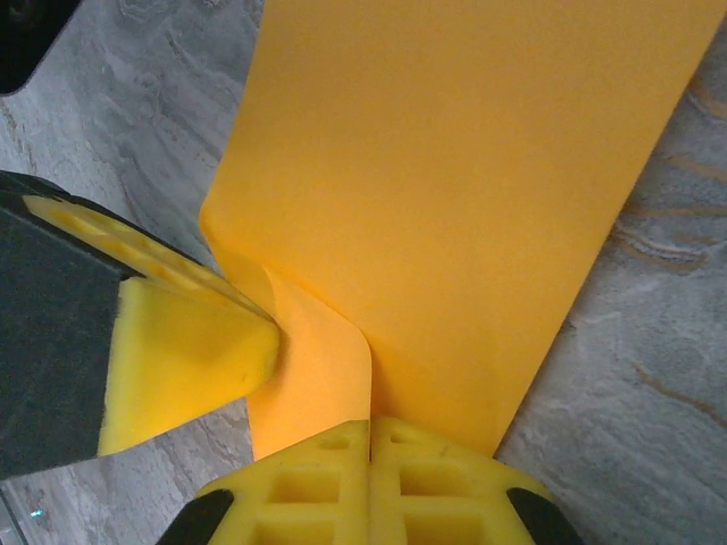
Q1. Which one's further back, pixel (529, 38) or pixel (131, 143)?
A1. Pixel (131, 143) is the more distant one.

Q2. checking depth order, pixel (250, 111) or pixel (551, 243) nearer the camera?
A2. It looks like pixel (551, 243) is nearer.

Q3. How far is pixel (606, 256) from where the picture was taken, in centimeters?
A3. I'd estimate 7.0 cm.

Q4. From where this photo was taken, how far away is pixel (422, 243), in centimeters?
A4. 8.8 cm.

Q5. Are the camera and pixel (200, 252) separated by more than 8 cm?
A5. yes

